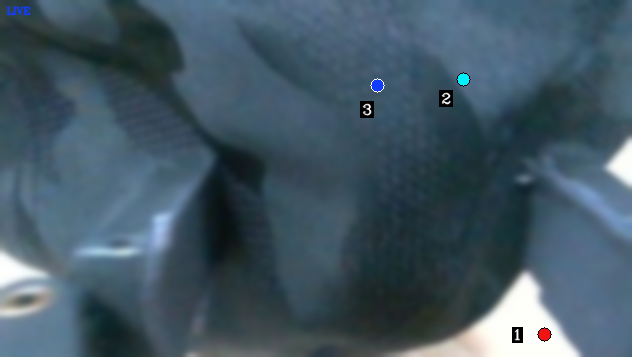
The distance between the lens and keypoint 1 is 8.0 inches.
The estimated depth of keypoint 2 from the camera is 3.2 inches.
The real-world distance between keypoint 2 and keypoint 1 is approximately 6.0 inches.
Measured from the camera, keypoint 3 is 3.2 inches away.
